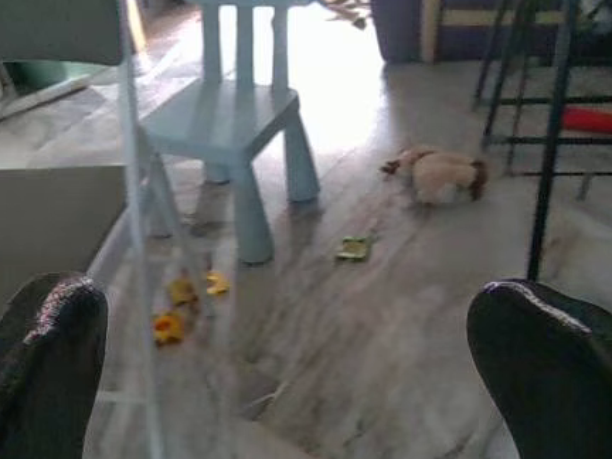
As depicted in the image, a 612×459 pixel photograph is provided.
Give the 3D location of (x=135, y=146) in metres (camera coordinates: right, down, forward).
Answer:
(-0.220, -0.106, 0.733)

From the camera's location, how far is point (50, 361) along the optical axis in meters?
0.07

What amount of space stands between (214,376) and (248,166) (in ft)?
1.31

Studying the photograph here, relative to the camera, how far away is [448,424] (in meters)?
0.91

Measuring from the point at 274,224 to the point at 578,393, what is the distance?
1257 millimetres

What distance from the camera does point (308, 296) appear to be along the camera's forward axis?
1143 millimetres

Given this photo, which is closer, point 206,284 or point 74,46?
point 74,46

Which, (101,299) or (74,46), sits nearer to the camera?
(101,299)

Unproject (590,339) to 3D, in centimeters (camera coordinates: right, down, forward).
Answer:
(3.7, 1.4, 7.8)

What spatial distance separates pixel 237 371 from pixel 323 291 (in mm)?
249

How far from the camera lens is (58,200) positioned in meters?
0.78

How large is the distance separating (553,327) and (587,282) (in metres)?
1.16

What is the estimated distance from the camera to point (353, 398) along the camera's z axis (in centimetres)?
95.2

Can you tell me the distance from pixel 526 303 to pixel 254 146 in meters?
1.04

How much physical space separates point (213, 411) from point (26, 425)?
3.071 ft

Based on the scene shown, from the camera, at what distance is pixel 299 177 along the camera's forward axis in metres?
1.34

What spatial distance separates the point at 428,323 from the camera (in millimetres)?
1068

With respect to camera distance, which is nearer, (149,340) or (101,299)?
(101,299)

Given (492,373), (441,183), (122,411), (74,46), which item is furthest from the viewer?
(441,183)

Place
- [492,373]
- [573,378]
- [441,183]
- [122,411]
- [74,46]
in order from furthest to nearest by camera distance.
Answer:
[441,183] → [122,411] → [74,46] → [492,373] → [573,378]

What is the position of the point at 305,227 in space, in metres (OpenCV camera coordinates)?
(-0.004, -0.004, 1.316)

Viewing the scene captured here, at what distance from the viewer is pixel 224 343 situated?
3.488 feet

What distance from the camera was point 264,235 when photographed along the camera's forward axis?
1.20 metres
